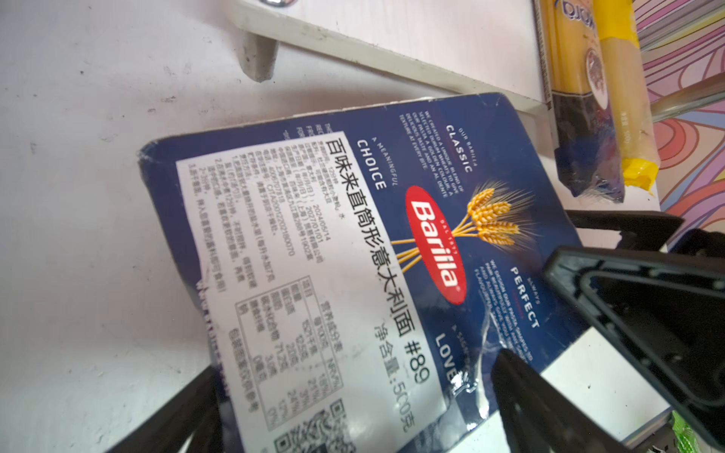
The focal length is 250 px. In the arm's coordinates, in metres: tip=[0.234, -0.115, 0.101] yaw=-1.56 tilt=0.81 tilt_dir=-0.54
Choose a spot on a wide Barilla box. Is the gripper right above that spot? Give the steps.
Wide Barilla box: at (363, 233)
Spot straight below the gripper: (363, 366)
Gap right in the image: about 0.001 m
Gap up in the image: about 0.047 m
Image right, in the arm's axes = (cos(yaw), sin(yaw)) = (cos(-1.56), sin(-1.56)) = (0.011, -1.000)
Image up, in the arm's axes = (-sin(yaw), cos(yaw)) = (1.000, 0.011)
Move = gap right * image right + gap up * image up = 0.001 * (0.011, -1.000) + 0.047 * (1.000, 0.011) = (0.047, 0.000) m
New position = tip + move = (0.234, -0.115) + (0.047, 0.000) = (0.281, -0.115) m
Distance to move = sqrt(0.047^2 + 0.000^2) = 0.047 m
Lined up (within 0.02 m)? 0.047 >= 0.02, so no
